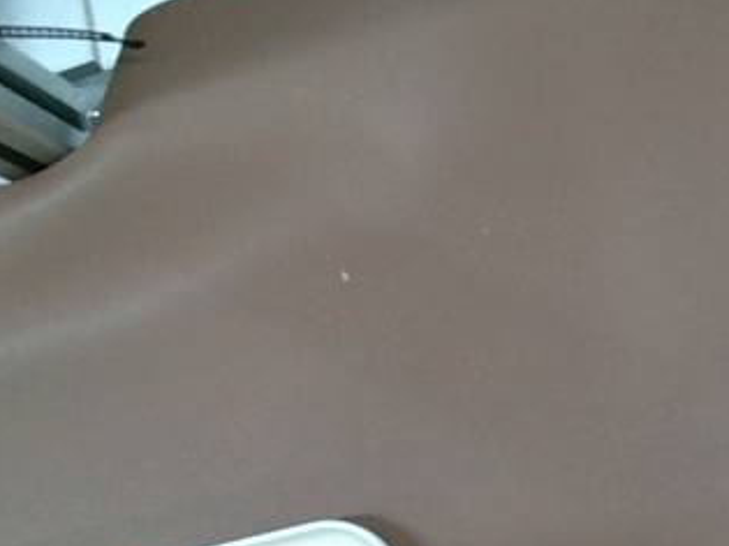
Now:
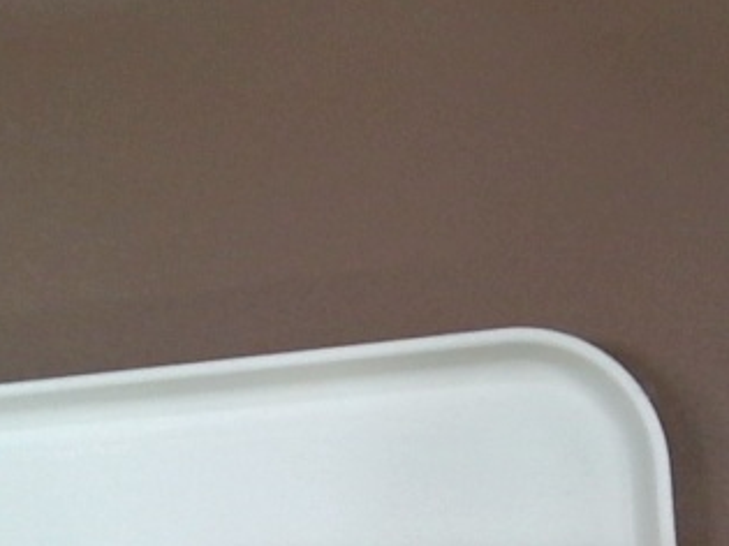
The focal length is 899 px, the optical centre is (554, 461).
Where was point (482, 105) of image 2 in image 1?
[285, 393]
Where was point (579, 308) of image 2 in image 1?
[353, 502]
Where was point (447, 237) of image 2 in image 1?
[278, 470]
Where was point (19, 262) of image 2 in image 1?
[44, 509]
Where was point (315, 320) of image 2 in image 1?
[215, 524]
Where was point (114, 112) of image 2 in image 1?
[83, 416]
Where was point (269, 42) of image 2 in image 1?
[163, 367]
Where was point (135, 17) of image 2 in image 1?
[84, 358]
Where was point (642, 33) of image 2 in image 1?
[364, 343]
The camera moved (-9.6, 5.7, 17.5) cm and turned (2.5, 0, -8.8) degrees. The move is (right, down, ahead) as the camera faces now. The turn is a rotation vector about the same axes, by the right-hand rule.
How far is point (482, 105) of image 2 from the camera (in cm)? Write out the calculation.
In image 1: (285, 393)
Lens distortion: small
Without the rotation = (285, 393) rotated by (-2.5, 0, 8.8) degrees = (296, 392)
Shift in y = 392 − 105 = 287 px
Pixels from centre = 392 − 461 = -69 px
Depth = (focal length × move down − pixels from centre × move ahead) ÷ shift = (899 × 5.7 − (-69) × 17.5) ÷ 287 = (5124.3 − (-1207.5)) ÷ 287 = 6331.8 ÷ 287 = 22.1 cm
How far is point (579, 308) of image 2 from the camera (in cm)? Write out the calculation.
In image 1: (353, 502)
Lens distortion: small
Without the rotation = (353, 502) rotated by (-2.5, 0, 8.8) degrees = (346, 510)
Shift in x = 346 − 579 = -233 px
Pixels from centre = 346 − 554 = -208 px
Depth = (focal length × move right − pixels from centre × move ahead) ÷ shift = (899 × (-9.6) − (-208) × 17.5) ÷ (-233) = (-8630.4 − (-3640)) ÷ (-233) = -4990.4 ÷ (-233) = 21.4 cm
